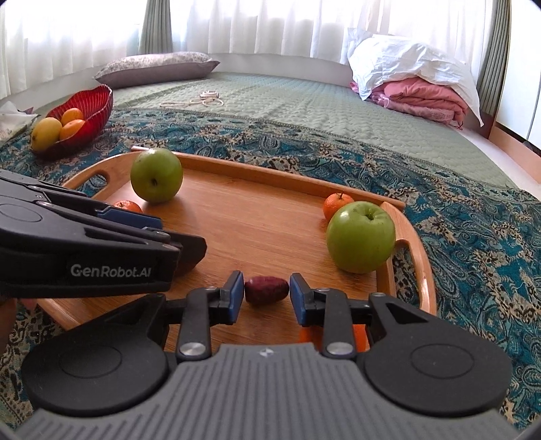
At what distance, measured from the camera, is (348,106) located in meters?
0.840

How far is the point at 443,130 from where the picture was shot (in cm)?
84.3

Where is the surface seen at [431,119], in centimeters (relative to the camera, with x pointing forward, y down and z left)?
(97.5, -47.2, -79.8)

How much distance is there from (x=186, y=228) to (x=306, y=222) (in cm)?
11.6

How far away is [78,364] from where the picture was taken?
41mm

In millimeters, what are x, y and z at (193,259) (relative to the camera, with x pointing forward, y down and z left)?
(175, 31, 54)

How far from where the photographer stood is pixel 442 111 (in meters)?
0.934

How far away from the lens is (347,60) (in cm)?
121.5

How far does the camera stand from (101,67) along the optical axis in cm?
102.4

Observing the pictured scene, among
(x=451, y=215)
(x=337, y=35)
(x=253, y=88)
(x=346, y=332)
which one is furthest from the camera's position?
(x=337, y=35)

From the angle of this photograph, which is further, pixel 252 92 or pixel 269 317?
pixel 252 92

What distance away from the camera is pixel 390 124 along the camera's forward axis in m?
0.724

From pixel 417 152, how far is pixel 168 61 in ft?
3.897

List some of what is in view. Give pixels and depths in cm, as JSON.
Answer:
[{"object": "patterned blanket", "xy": [456, 220], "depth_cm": 29.6}]

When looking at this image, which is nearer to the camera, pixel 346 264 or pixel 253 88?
pixel 346 264

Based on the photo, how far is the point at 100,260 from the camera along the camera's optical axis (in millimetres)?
69

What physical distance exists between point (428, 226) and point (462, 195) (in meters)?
0.197

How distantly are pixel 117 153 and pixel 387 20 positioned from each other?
1.556 metres
